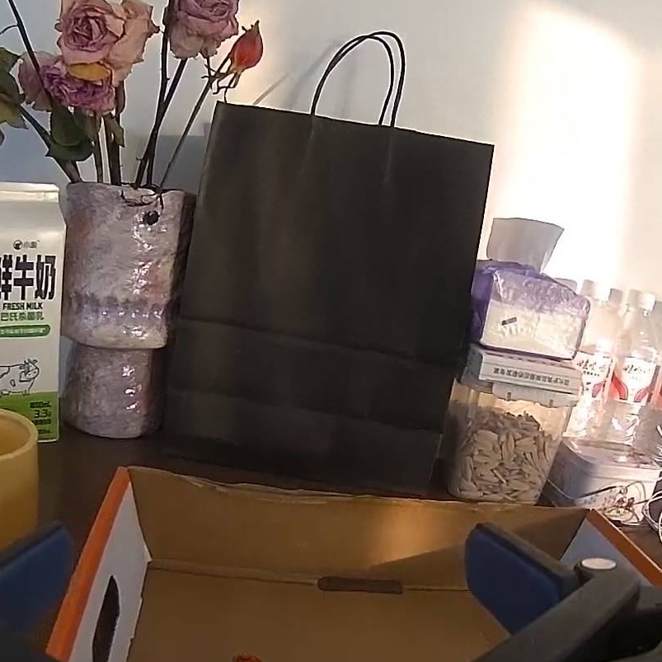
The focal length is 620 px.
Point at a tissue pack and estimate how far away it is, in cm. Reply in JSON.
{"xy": [528, 312], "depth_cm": 49.8}
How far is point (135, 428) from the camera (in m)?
0.593
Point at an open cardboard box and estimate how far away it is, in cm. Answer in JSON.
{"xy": [356, 524], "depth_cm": 38.5}
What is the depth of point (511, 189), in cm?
59.9
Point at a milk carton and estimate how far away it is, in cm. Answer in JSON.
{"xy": [21, 310], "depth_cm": 50.2}
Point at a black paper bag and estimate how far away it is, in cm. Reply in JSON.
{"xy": [322, 305], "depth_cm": 54.1}
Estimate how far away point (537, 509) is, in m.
0.393
